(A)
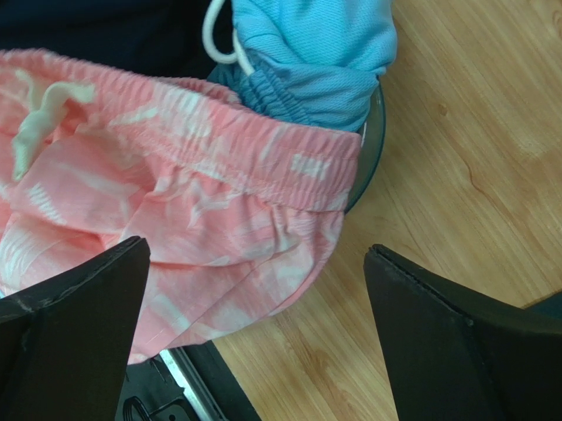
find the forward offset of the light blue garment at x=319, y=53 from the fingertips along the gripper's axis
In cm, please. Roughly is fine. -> about 11 cm
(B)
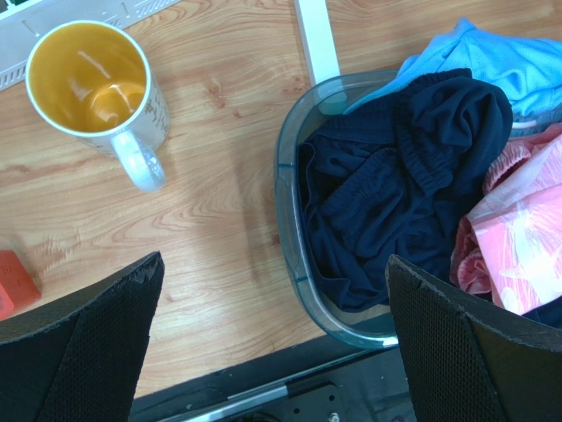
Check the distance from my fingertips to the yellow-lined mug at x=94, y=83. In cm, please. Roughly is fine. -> about 30 cm
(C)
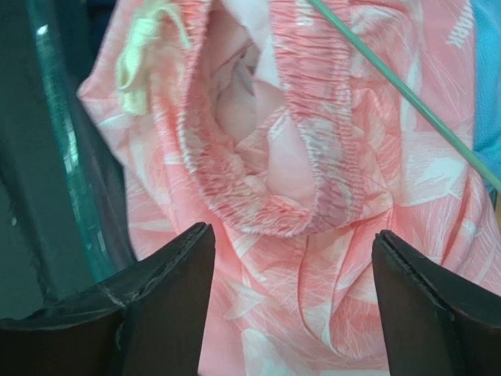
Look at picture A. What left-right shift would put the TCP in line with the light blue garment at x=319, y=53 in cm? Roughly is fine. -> 3 cm to the right
